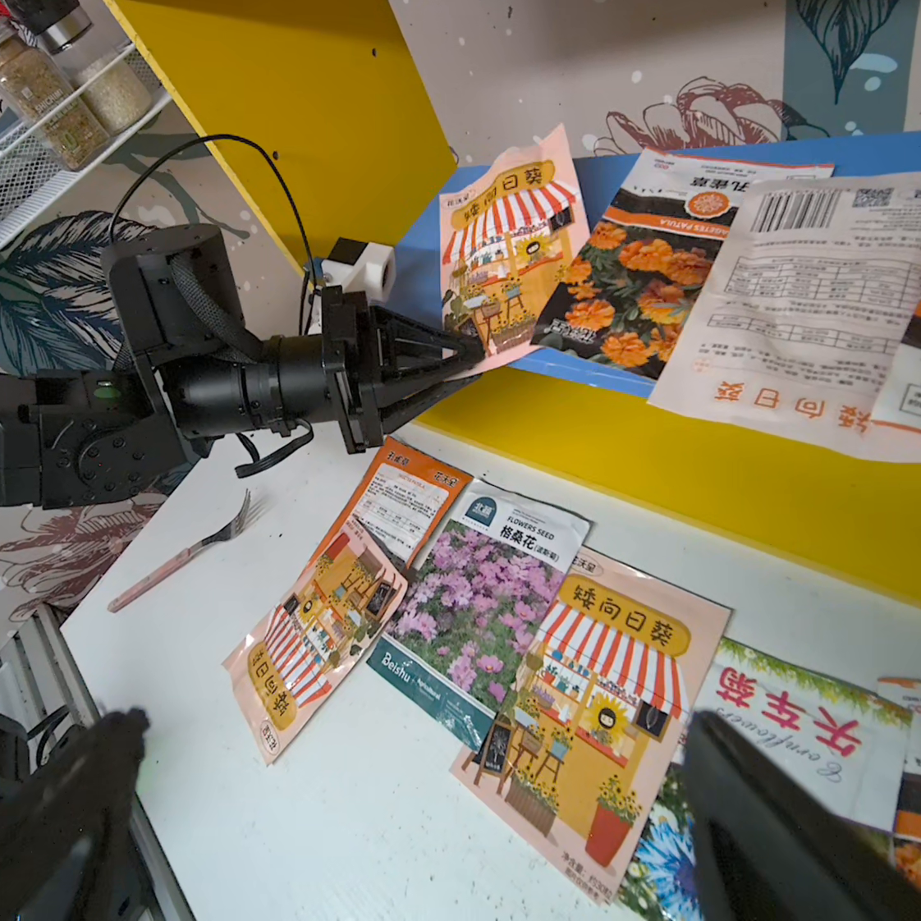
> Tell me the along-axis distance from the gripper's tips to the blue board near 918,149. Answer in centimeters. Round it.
Looks like 27 cm.
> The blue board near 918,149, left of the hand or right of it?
Should be right.
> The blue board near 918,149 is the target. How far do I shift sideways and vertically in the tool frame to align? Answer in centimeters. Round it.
Move 28 cm to the right and 8 cm up.
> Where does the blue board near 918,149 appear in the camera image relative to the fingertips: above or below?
In the camera image, the blue board near 918,149 is above the fingertips.
